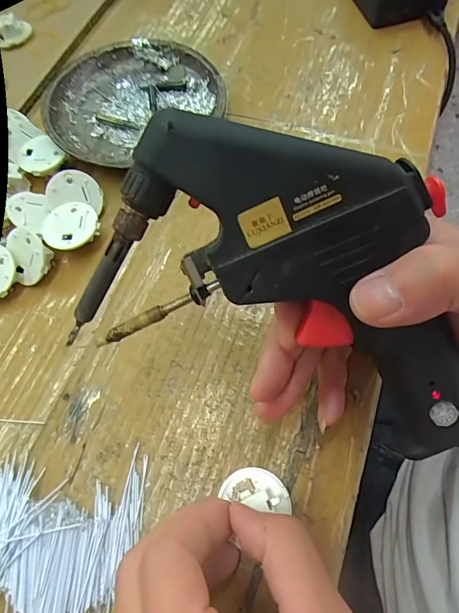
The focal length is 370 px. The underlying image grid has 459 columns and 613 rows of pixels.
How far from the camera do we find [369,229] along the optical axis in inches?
5.46

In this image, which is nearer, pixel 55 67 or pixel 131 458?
pixel 131 458

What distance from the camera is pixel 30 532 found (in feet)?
0.60

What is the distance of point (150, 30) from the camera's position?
366mm

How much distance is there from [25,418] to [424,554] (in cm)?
28.7

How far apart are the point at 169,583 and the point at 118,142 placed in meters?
0.30

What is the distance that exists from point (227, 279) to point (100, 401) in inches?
5.22

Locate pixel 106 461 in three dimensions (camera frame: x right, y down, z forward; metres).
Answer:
(-0.071, 0.089, 0.211)

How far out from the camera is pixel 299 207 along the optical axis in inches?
5.33

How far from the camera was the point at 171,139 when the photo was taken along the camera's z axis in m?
0.13

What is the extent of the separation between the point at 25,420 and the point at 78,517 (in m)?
0.07

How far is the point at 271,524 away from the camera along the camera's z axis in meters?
0.15

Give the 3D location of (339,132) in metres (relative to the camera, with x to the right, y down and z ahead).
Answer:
(0.088, -0.138, 0.292)

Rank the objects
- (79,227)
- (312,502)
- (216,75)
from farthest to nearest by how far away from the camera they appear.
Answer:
(216,75)
(79,227)
(312,502)

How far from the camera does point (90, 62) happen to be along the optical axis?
32.6cm

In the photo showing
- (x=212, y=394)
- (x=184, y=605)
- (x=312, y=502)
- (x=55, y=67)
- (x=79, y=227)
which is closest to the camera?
(x=184, y=605)

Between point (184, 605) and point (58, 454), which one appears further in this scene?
point (58, 454)

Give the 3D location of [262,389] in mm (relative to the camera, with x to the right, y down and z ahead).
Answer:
(16, 40, 175)

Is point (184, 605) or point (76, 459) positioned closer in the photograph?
point (184, 605)

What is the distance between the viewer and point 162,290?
9.88 inches

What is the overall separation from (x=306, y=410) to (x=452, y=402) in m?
0.08

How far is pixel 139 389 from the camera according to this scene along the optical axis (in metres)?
0.23

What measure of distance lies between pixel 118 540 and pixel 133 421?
60 millimetres
